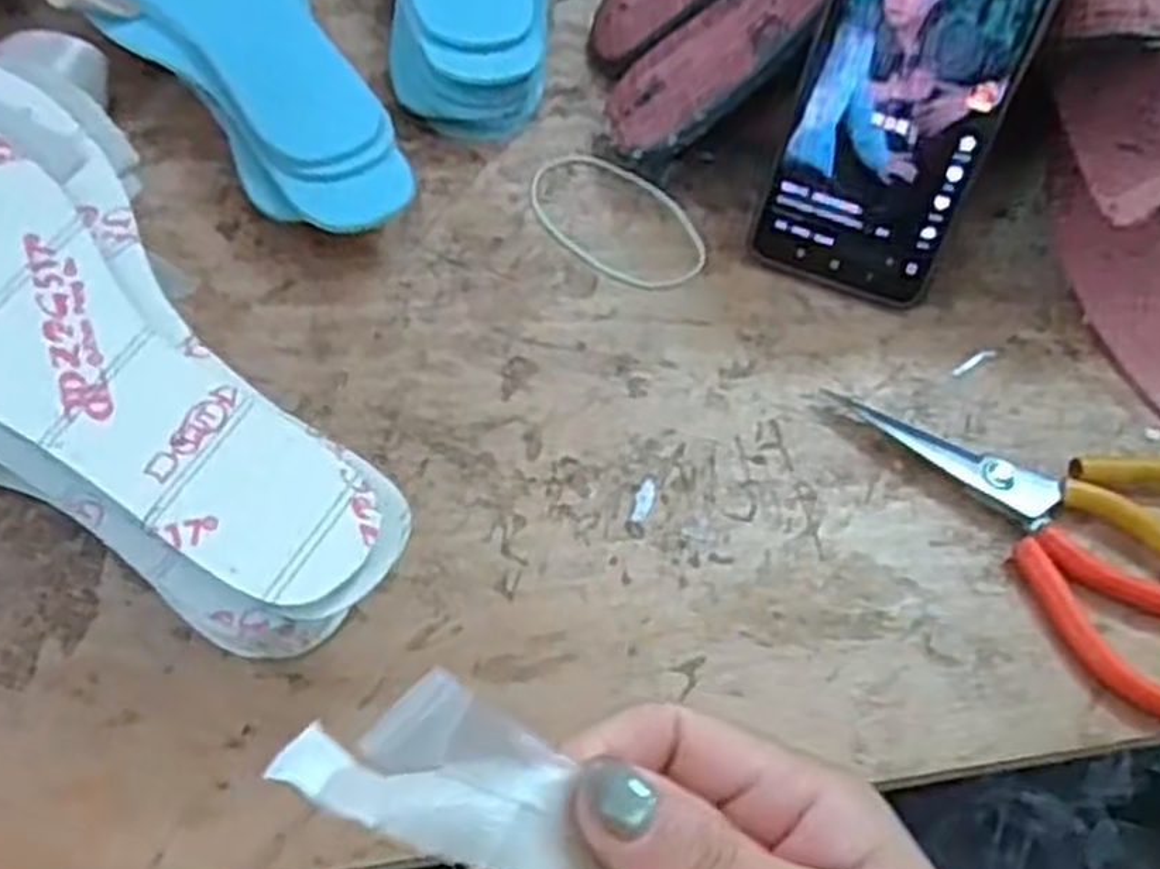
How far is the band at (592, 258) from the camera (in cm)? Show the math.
Opposite edges: (542, 165), (696, 277)
Real size ≈ 8.3 cm
Size in the image = sqrt((696 - 542)^2 + (277 - 165)^2) = 190 px
Focal length ≈ 1120 px
Depth = focal length * real size / size in the image = 1120 * 8.3 / 190 = 48.9 cm
